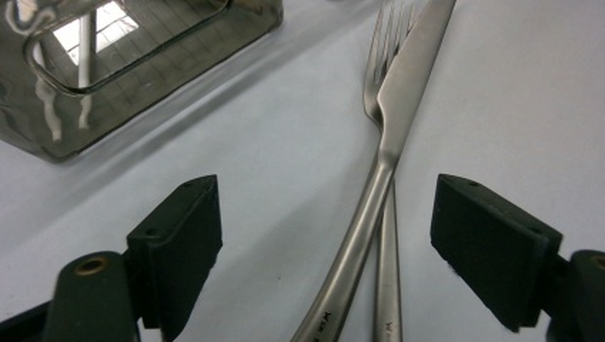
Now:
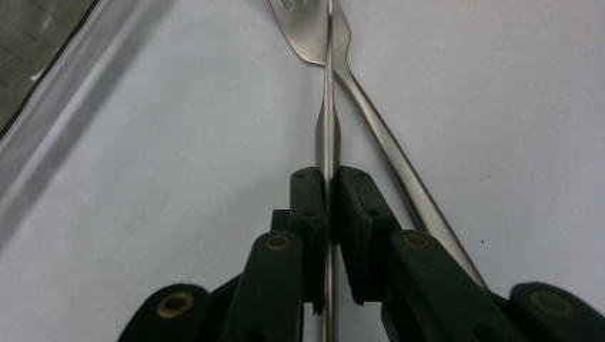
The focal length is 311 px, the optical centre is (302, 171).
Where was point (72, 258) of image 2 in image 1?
[154, 204]
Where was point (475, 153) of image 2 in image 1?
hidden
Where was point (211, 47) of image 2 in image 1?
[303, 94]
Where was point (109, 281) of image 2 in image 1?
hidden
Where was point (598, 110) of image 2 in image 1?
[577, 208]
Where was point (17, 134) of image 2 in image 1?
[155, 111]
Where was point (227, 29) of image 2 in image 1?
[317, 86]
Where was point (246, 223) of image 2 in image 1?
[293, 215]
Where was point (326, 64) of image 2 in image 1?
[379, 124]
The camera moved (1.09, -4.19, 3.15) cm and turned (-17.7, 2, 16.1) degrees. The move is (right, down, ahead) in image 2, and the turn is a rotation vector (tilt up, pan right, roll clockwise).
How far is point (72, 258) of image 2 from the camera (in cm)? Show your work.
Same point in image 1: (154, 204)
Lens distortion: small
Corrected for the turn = (154, 204) rotated by (17.7, -2, -16.1) degrees = (143, 150)
Parallax in y = 150 − 258 = -108 px
Pixels from centre = 150 − 171 = -21 px
Depth = (focal length × move down − pixels from centre × move ahead) / parallax = (311 × (-4.19) − (-21) × 3.15) / (-108) = (-1303.09 − (-66.15)) / (-108) = -1236.94 / (-108) = 11.5 cm
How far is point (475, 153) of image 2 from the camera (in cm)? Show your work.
Same point in image 1: hidden, so can't triangulate
Estimated depth ≈ 11.5 cm
